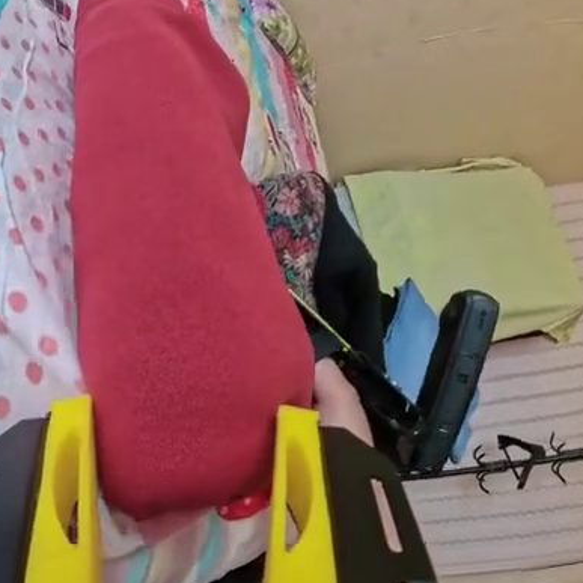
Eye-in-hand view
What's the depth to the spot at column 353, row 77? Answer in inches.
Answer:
73.7
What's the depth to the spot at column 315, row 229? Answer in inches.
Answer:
23.5
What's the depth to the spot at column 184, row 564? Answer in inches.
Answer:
8.6
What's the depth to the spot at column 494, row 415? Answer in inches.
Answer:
92.4
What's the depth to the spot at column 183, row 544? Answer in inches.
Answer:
8.4
